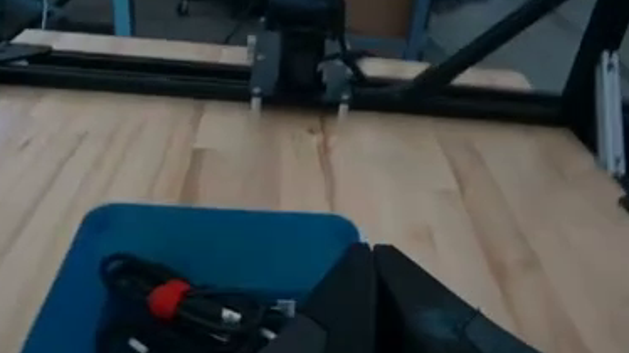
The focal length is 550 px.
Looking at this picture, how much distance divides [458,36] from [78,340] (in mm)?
3119

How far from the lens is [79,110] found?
624mm

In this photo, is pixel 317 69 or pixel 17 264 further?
pixel 317 69

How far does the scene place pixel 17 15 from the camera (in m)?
3.187

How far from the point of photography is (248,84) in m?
0.688

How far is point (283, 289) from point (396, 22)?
215.9cm

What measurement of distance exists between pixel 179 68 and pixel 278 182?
265 mm

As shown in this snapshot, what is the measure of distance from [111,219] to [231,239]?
0.269 ft

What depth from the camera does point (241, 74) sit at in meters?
0.718

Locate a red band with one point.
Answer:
(172, 300)

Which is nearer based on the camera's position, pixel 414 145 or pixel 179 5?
pixel 414 145

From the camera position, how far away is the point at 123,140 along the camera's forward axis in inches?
22.86

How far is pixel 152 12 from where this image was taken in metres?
3.516

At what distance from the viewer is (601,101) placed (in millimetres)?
665

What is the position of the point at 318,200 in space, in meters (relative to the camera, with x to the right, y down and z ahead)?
(0.004, 0.023, 0.525)

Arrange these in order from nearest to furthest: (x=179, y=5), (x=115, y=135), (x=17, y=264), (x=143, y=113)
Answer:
1. (x=17, y=264)
2. (x=115, y=135)
3. (x=143, y=113)
4. (x=179, y=5)

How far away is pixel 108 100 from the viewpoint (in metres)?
0.655

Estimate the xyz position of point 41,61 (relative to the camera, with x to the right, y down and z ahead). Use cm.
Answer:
(-34.5, -14.6, 69.4)
